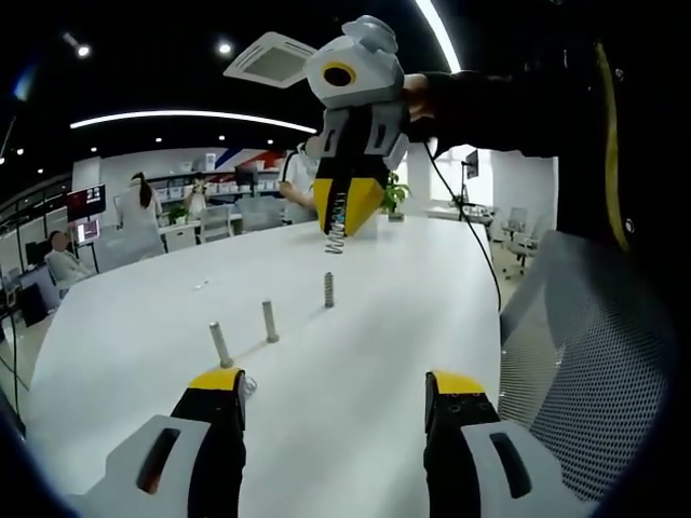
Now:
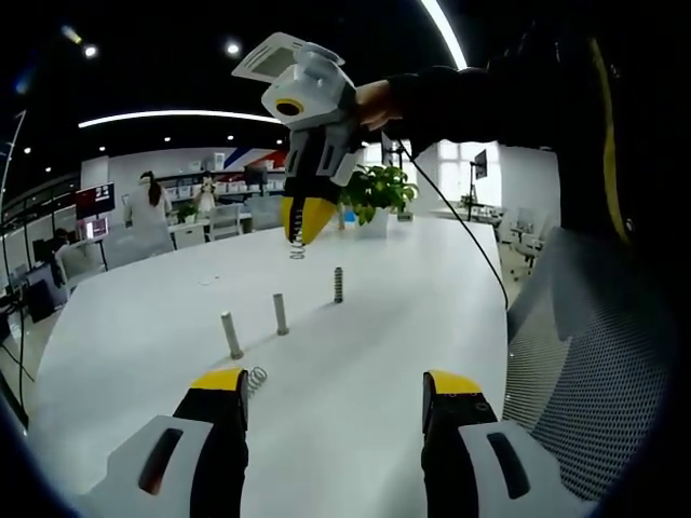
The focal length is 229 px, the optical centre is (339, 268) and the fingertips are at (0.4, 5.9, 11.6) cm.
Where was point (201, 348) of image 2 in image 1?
[191, 357]
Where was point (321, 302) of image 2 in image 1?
[311, 308]
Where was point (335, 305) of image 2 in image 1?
[326, 311]
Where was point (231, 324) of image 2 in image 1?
[220, 333]
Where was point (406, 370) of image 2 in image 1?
[401, 375]
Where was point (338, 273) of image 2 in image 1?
[328, 278]
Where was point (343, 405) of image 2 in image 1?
[336, 413]
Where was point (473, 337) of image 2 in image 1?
[467, 340]
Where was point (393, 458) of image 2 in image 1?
[392, 459]
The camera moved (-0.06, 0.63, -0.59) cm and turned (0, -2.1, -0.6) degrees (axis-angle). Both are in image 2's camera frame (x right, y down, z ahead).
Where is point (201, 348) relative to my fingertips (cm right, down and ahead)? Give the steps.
In image 1: (191, 357)
Lens distortion: too large to triangulate
Depth by eye ≈ 24.6 cm
Right of the camera ≈ -18.0 cm
Down from the camera ≈ 10.4 cm
Offset = (right, down, depth) − fingertips = (-18.0, 10.4, 24.6) − (0.4, 5.9, 11.6) = (-18.4, 4.5, 13.0) cm
Between the fingers? no
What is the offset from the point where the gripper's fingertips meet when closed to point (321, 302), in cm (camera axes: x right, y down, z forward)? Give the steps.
In image 1: (311, 308)
Lens distortion: small
With the camera's turn undone = (311, 308) rotated by (0, 2.1, 0.6) degrees = (319, 308)
Shift in y = 308 − 302 = 6 px, too small to triangulate
Depth by eye ≈ 37.9 cm
Right of the camera = (x − centre x) × depth / focal length = (321 − 339) × 37.9 / 229 = -3.0 cm
Down from the camera = (y − centre y) × depth / focal length = (302 − 268) × 37.9 / 229 = 5.6 cm
Offset = (right, down, depth) − fingertips = (-3.0, 5.6, 37.9) − (0.4, 5.9, 11.6) = (-3.4, -0.3, 26.3) cm
Between the fingers? no
